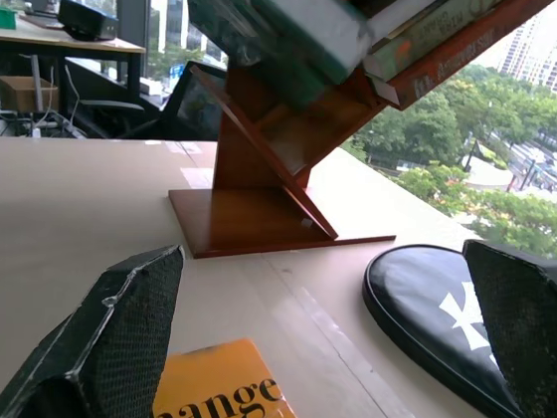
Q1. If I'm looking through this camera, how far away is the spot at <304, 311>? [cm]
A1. 34.7 cm

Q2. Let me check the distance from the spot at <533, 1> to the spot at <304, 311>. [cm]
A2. 31.0 cm

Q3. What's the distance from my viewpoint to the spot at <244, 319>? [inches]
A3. 12.9 in

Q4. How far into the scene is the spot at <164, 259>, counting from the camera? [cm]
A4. 8.9 cm

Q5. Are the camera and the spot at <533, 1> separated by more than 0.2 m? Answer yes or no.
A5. yes

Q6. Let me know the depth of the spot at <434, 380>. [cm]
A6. 29.0 cm

